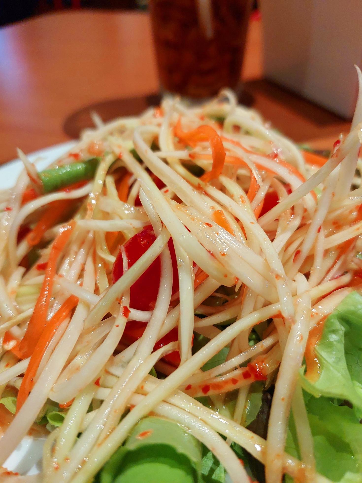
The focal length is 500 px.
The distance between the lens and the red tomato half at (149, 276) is one hundred sixty-two millimetres.
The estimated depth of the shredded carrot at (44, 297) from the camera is one hundred sixty-six millimetres.
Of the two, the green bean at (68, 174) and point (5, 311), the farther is the green bean at (68, 174).
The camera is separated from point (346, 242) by one hundred sixty-nine millimetres.
